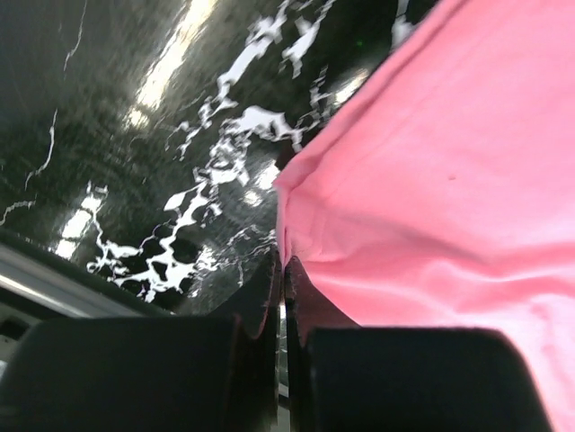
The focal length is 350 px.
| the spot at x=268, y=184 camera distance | 18.7 cm |
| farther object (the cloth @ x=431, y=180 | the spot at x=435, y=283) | the spot at x=435, y=283 |
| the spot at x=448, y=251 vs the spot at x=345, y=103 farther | the spot at x=448, y=251 |
